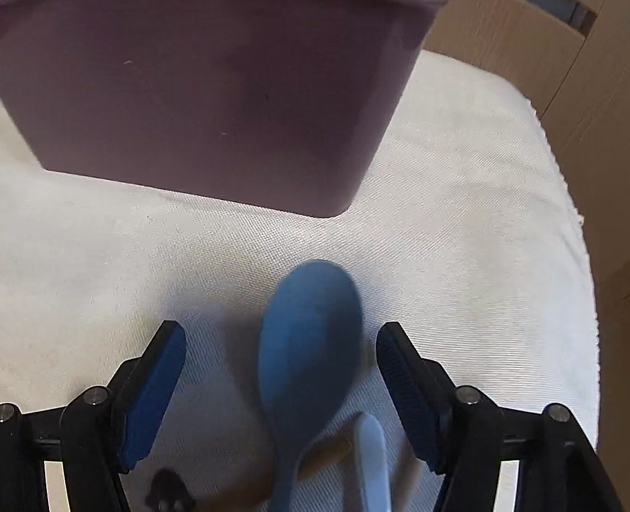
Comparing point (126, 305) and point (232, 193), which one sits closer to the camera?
point (126, 305)

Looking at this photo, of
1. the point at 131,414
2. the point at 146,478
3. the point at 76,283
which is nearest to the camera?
the point at 131,414

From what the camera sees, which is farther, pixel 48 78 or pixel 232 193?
pixel 232 193

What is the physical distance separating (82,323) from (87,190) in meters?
0.068

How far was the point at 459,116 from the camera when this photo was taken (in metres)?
0.201

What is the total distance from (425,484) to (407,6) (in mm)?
147

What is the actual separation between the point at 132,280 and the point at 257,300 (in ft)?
0.168

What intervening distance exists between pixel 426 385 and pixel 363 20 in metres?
0.094

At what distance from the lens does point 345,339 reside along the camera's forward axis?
12.2 cm

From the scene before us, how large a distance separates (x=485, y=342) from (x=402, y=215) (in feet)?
0.227

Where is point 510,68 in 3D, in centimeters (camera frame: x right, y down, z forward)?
(18.8, -16.8, 24.6)

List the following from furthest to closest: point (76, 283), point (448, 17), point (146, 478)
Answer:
point (448, 17)
point (76, 283)
point (146, 478)

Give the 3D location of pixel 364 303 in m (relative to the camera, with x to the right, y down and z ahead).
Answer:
(0.020, 0.019, 0.133)

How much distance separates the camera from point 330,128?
0.104m

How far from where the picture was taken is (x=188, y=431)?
0.101 m

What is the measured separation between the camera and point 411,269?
0.470 feet

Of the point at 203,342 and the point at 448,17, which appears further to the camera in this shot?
the point at 448,17

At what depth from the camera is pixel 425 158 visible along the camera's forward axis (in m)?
0.177

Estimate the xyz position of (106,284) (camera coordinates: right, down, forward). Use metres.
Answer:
(-0.083, 0.012, 0.120)

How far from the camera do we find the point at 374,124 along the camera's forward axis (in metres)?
0.105

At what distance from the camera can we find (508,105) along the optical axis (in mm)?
217

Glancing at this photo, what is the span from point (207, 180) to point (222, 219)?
1.8 centimetres

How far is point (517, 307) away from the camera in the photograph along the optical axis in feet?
0.448
